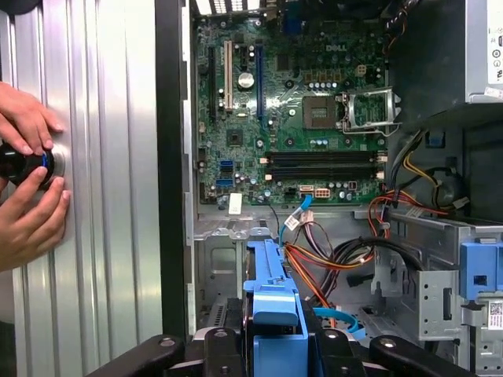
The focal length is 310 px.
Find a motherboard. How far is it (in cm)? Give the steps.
Pixel: (280, 114)
Opposite edges: (291, 21), (291, 202)
Size in pixels = 202 - 21 = 181 px
Actual size ≈ 23.0 cm
Depth = focal length * actual size / size in pixels = 310 * 23.0 / 181 = 39.4 cm
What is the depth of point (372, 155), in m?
0.394
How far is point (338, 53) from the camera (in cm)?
39.8
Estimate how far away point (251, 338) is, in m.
0.122
